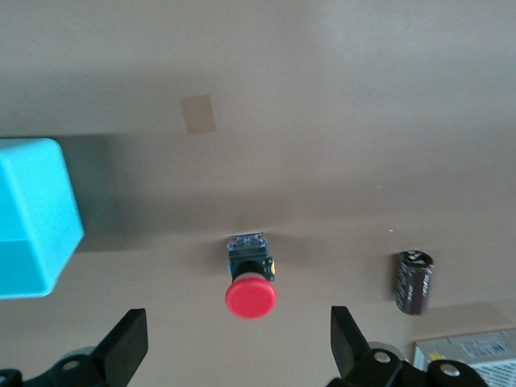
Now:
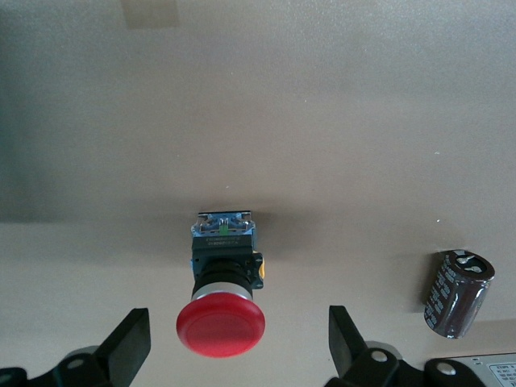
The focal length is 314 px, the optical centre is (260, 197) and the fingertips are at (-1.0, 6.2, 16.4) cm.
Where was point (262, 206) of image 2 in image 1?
[271, 230]
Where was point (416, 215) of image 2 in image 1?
[375, 228]
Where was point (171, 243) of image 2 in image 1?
[212, 258]
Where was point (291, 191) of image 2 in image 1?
[288, 218]
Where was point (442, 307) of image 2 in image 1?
[404, 292]
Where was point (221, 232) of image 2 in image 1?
[246, 247]
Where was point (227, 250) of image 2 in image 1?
[250, 257]
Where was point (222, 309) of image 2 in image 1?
[250, 285]
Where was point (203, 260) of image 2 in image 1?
[236, 264]
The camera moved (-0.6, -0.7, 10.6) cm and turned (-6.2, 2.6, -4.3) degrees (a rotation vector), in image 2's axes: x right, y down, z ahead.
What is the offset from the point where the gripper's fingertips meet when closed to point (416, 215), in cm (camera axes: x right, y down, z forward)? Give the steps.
In image 1: (375, 228)
Lens distortion: small
With the camera's turn undone = (375, 228) rotated by (6.2, -2.6, 4.3) degrees = (357, 202)
Disparity in x = 357 - 416 = -59 px
Pixels from centre = 357 - 260 = 97 px
Depth = (focal length * move right - pixels from centre * move ahead) / disparity = (314 * (-0.6) - 97 * 10.6) / (-59) = (-188.4 - 1028.2) / (-59) = -1216.6 / (-59) = 20.6 cm
Right of the camera = (x - centre x) * depth / focal length = (416 - 260) * 20.6 / 314 = 10.2 cm
Down from the camera = (y - centre y) * depth / focal length = (215 - 197) * 20.6 / 314 = 1.2 cm
From the fingertips = (right, down, depth) - fingertips = (10.2, 1.2, 20.6) - (-1.0, 6.2, 16.4) = (11.2, -5.0, 4.2) cm
Between the fingers? no
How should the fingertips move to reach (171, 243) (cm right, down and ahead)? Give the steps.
In image 1: (212, 258)
Lens distortion: small
With the camera's turn undone = (212, 258) rotated by (6.2, -2.6, 4.3) degrees = (195, 219)
Disparity in x = 195 - 171 = 24 px
Pixels from centre = 195 - 260 = -65 px
Depth = (focal length * move right - pixels from centre * move ahead) / disparity = (314 * (-0.6) - (-65) * 10.6) / 24 = (-188.4 - (-689)) / 24 = 500.6 / 24 = 20.9 cm
Right of the camera = (x - centre x) * depth / focal length = (171 - 260) * 20.9 / 314 = -5.9 cm
Down from the camera = (y - centre y) * depth / focal length = (243 - 197) * 20.9 / 314 = 3.1 cm
From the fingertips = (right, down, depth) - fingertips = (-5.9, 3.1, 20.9) - (-1.0, 6.2, 16.4) = (-4.9, -3.1, 4.5) cm
Between the fingers? no
